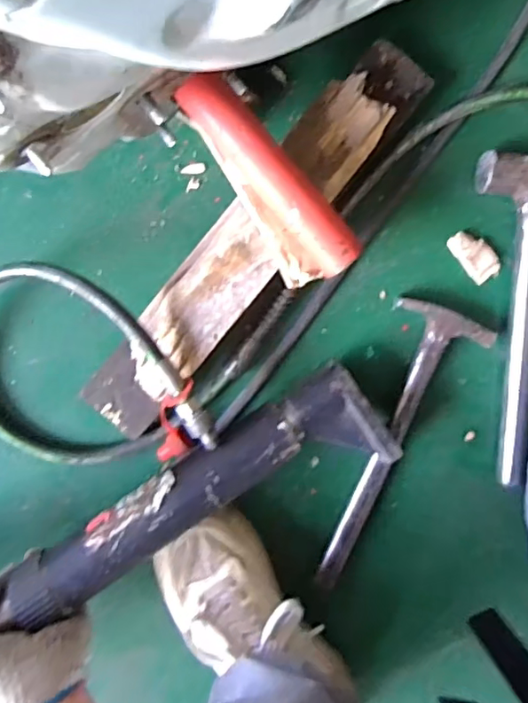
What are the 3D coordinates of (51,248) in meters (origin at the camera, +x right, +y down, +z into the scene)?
(-0.221, -0.110, 0.560)

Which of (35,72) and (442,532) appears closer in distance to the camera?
(35,72)

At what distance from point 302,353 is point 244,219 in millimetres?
157

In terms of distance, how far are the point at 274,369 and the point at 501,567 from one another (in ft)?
0.98

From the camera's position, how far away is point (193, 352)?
515 mm

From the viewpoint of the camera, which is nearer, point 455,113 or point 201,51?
point 201,51

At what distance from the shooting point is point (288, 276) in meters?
0.49

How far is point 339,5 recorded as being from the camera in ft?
0.72

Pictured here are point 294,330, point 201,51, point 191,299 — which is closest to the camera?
point 201,51

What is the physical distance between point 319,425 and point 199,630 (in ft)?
0.70

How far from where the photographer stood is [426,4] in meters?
0.52

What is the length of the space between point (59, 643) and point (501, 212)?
0.55 m

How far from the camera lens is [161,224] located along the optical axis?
1.829ft

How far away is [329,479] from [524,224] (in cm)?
31.8

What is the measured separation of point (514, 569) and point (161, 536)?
352 millimetres

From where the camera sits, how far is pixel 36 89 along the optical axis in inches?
8.47

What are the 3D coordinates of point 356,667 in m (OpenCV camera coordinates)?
(0.091, 0.307, 0.631)

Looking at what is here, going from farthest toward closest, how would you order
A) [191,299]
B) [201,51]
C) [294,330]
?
[294,330] → [191,299] → [201,51]

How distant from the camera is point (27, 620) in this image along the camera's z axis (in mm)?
502

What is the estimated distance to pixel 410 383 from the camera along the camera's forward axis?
0.57 metres

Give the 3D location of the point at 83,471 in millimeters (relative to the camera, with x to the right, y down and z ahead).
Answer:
(-186, 116, 599)

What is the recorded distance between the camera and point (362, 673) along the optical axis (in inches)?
24.88
